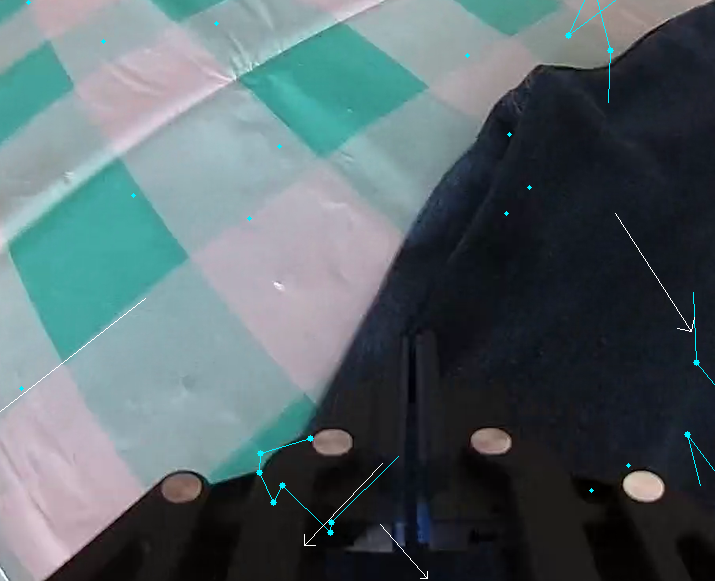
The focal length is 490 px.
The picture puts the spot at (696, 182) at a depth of 0.144 metres.
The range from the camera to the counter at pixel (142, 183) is 0.161 metres.
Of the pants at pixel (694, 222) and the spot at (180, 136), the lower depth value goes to the pants at pixel (694, 222).
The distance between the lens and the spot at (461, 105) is 0.178 metres.
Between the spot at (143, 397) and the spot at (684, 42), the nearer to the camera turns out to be the spot at (143, 397).
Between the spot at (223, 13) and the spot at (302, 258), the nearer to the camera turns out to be the spot at (302, 258).
